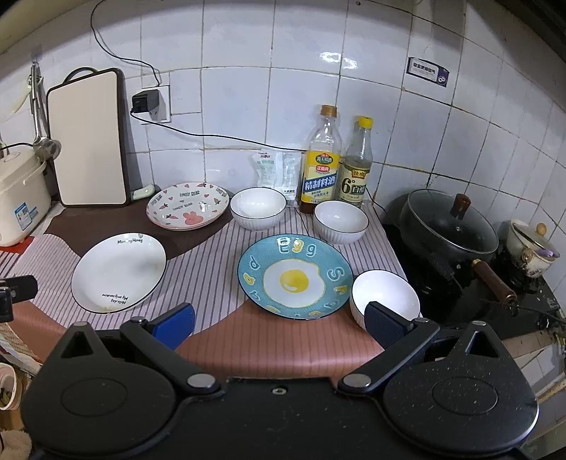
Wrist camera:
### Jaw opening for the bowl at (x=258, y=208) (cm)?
11.6 cm

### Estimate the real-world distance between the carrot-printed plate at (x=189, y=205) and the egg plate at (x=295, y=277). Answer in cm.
32.9 cm

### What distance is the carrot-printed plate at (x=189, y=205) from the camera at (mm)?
616 mm

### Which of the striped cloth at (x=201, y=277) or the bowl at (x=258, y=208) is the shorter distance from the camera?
The striped cloth

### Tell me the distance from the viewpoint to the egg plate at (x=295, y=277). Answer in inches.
18.3 in

